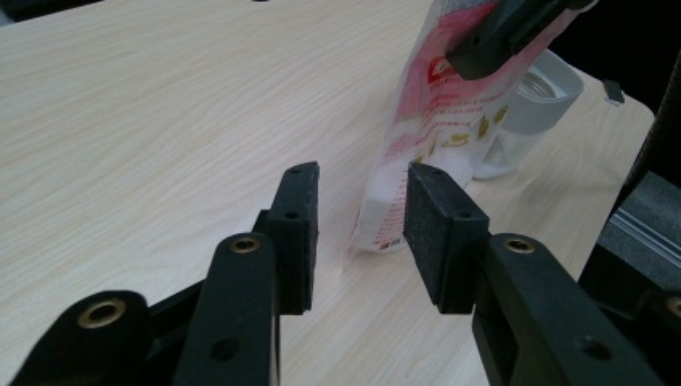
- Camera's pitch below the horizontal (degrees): 54 deg
